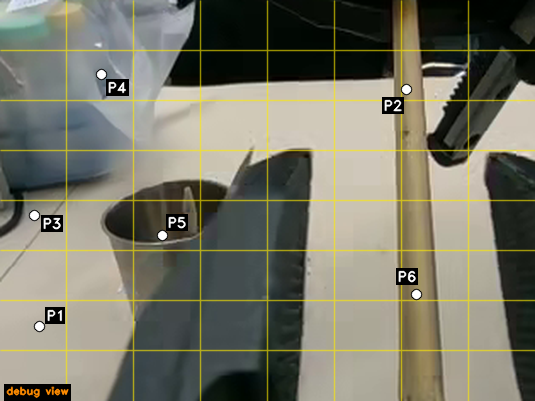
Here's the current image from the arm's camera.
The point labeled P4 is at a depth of 0.507 meters.
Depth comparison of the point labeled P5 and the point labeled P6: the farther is the point labeled P5.
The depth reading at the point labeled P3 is 0.513 meters.
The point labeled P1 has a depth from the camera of 0.398 meters.
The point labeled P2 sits 0.122 meters from the camera.
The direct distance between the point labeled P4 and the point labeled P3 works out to 0.112 meters.
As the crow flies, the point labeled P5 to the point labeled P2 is 0.241 meters.
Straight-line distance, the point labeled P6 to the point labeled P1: 0.336 meters.
